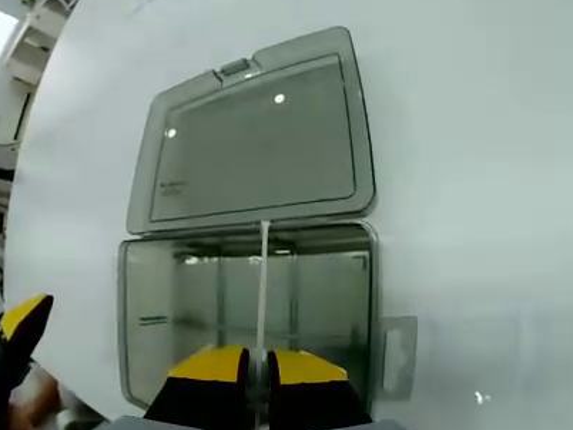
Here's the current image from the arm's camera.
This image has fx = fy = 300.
what's the gap in depth from the surface at column 472, row 192 to the surface at column 80, row 332
(in cm)
=> 13.0 cm
Where along the depth axis is the surface at column 124, row 84, counting from the camera (cm)?
=> 30.7 cm
Straight-line distance, the surface at column 168, row 258 to the surface at column 124, row 84 (cm)?
=> 24.1 cm
The surface at column 110, row 188: more than 53 cm from the lens or not? (yes/no)
=> No
